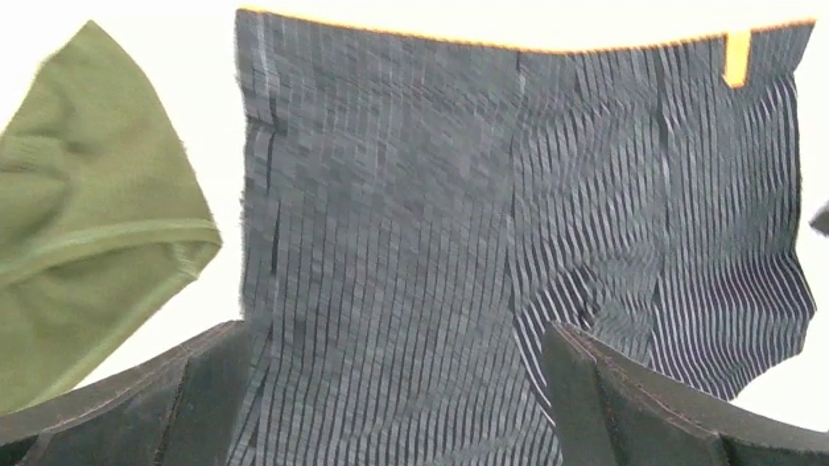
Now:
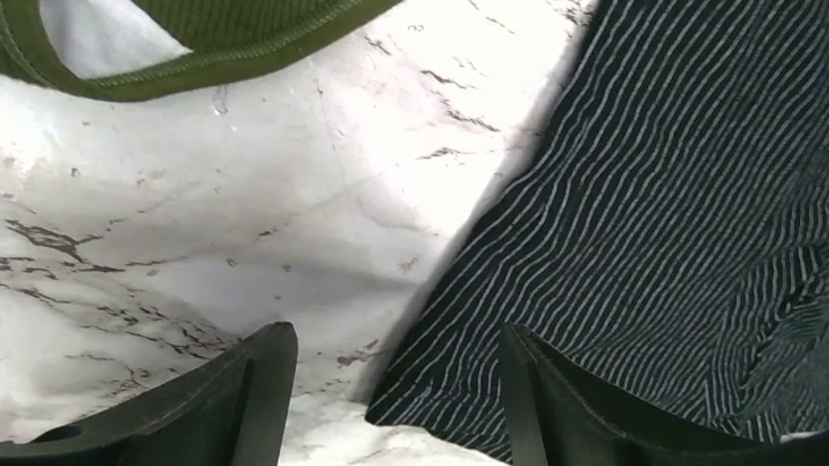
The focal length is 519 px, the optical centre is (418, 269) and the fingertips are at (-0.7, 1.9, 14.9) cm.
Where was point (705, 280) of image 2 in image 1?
[474, 337]
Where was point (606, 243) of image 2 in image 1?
[351, 345]
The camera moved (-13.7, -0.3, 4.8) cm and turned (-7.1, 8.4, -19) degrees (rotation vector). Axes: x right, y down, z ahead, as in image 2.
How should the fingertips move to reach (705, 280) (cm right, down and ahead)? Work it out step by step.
Match in image 1: (474, 337)
Lens distortion: small
Without the rotation = (474, 337) rotated by (7.1, -8.4, 19) degrees = (384, 275)
Disparity in x = 384 - 705 = -321 px
Pixels from centre = 384 - 418 = -34 px
Depth = (focal length × move right - pixels from centre × move ahead) / disparity = (519 × (-13.7) - (-34) × 4.8) / (-321) = (-7110.3 - (-163.2)) / (-321) = -6947.1 / (-321) = 21.6 cm
Right of the camera = (x - centre x) × depth / focal length = (705 - 418) × 21.6 / 519 = 11.9 cm
Down from the camera = (y - centre y) × depth / focal length = (280 - 269) × 21.6 / 519 = 0.5 cm
Offset = (right, down, depth) - fingertips = (11.9, 0.5, 21.6) - (-0.7, 1.9, 14.9) = (12.6, -1.4, 6.7) cm
Between the fingers? no
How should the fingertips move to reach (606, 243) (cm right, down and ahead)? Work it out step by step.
Match in image 1: (351, 345)
Lens distortion: small
Without the rotation = (351, 345) rotated by (7.1, -8.4, 19) degrees = (262, 243)
Disparity in x = 262 - 606 = -344 px
Pixels from centre = 262 - 418 = -156 px
Depth = (focal length × move right - pixels from centre × move ahead) / disparity = (519 × (-13.7) - (-156) × 4.8) / (-344) = (-7110.3 - (-748.8)) / (-344) = -6361.5 / (-344) = 18.5 cm
Right of the camera = (x - centre x) × depth / focal length = (606 - 418) × 18.5 / 519 = 6.7 cm
Down from the camera = (y - centre y) × depth / focal length = (243 - 269) × 18.5 / 519 = -0.9 cm
Offset = (right, down, depth) - fingertips = (6.7, -0.9, 18.5) - (-0.7, 1.9, 14.9) = (7.4, -2.8, 3.6) cm
Between the fingers? no
